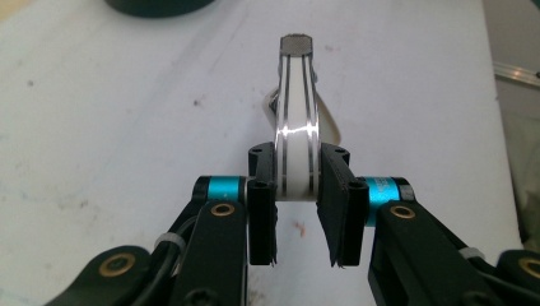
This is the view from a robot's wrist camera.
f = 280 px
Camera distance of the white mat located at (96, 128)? 22.8 cm
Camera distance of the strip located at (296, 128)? 10.3 cm
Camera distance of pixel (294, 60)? 14.0 cm
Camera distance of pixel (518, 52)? 121.4 cm
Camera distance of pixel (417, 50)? 28.9 cm
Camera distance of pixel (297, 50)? 14.3 cm
